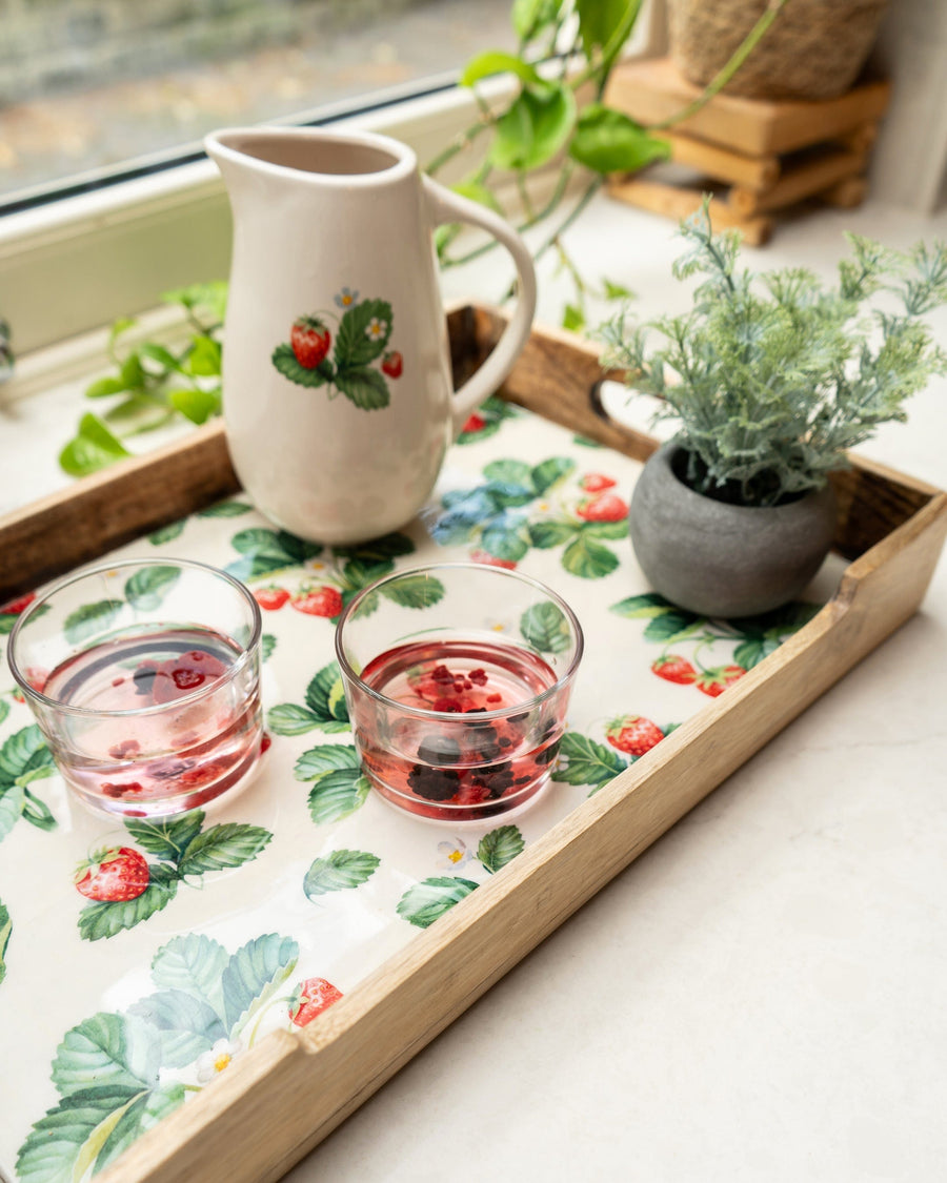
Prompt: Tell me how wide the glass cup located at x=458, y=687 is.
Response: The estimated width of the glass cup located at x=458, y=687 is 95 millimetres.

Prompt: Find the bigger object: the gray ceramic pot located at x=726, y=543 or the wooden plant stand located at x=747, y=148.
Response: Between the gray ceramic pot located at x=726, y=543 and the wooden plant stand located at x=747, y=148, the one that would be longer end to end is the wooden plant stand.

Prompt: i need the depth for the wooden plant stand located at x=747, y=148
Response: The wooden plant stand located at x=747, y=148 lies at roughly 1181 millimetres from the camera.

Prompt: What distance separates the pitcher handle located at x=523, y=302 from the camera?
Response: The image puts the pitcher handle located at x=523, y=302 at a depth of 819 millimetres.

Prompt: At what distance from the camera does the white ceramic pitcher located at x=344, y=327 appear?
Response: Along the camera's viewing axis, the white ceramic pitcher located at x=344, y=327 is 758 millimetres out.

